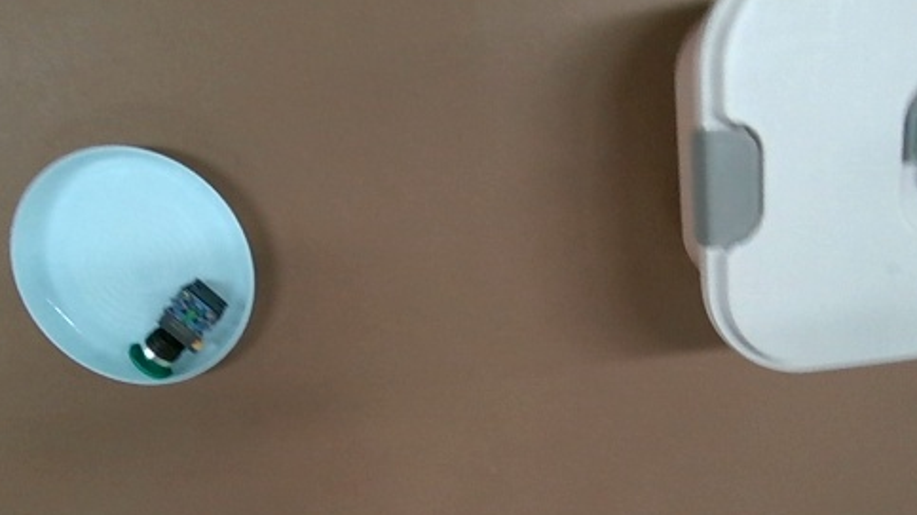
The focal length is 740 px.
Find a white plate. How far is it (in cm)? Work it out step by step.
Pixel: (114, 227)
Edge pixels: (12, 265), (253, 265)
Apparent span = 253 - 12 = 241 px
Physical span ≈ 18.5 cm
Distance = focal length × physical span / apparent span = 740 × 18.5 / 241 = 56.8 cm
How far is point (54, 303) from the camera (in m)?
0.579
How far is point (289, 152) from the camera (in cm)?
54.6
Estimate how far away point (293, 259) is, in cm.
57.5
